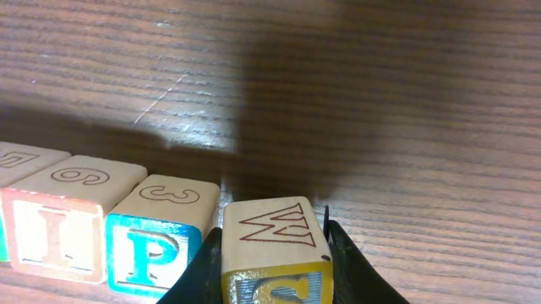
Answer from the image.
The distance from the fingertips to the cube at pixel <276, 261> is 0.024 meters.
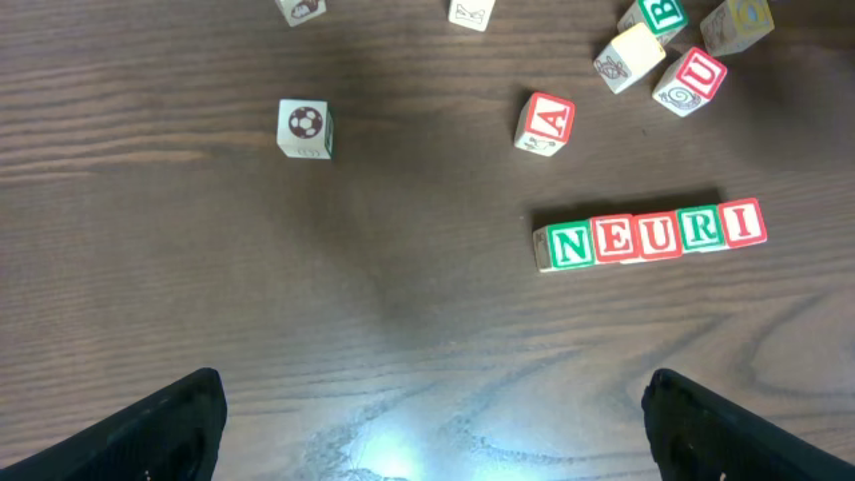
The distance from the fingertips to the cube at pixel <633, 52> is 0.297 meters.
